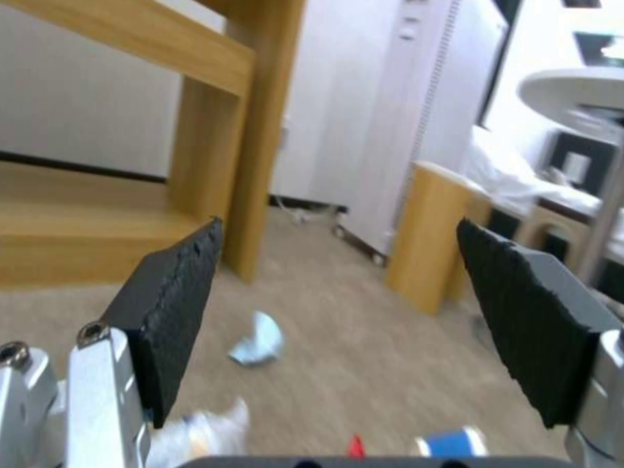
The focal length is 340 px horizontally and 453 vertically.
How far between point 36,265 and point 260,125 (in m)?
0.569

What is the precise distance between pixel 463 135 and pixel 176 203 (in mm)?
1466

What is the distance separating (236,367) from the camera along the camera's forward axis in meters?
0.685

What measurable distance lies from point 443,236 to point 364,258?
0.460 metres

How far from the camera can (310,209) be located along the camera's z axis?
6.813 ft

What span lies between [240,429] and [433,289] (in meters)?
1.002

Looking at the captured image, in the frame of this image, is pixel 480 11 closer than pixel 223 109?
No

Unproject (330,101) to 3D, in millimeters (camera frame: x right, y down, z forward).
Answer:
(109, -574, 1937)

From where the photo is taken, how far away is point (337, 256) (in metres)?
1.523

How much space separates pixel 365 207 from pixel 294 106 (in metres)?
0.559

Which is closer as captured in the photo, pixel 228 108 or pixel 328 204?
pixel 228 108

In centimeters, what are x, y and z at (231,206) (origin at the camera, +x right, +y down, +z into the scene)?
(-24.6, -6.3, 103.6)

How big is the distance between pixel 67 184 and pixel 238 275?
19.04 inches

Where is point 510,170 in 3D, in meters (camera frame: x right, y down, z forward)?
(1.494, -0.360, 2.497)

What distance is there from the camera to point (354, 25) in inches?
74.90

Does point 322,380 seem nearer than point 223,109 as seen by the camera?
Yes

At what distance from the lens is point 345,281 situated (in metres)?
1.297

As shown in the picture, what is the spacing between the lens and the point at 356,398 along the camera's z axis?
73.8cm

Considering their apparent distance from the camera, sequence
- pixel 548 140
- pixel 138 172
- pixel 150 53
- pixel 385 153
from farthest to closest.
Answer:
pixel 548 140 > pixel 385 153 > pixel 138 172 > pixel 150 53

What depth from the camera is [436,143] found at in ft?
5.312

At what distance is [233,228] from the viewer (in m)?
1.038

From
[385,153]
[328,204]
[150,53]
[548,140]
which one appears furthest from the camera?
[548,140]

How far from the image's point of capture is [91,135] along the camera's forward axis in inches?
47.30
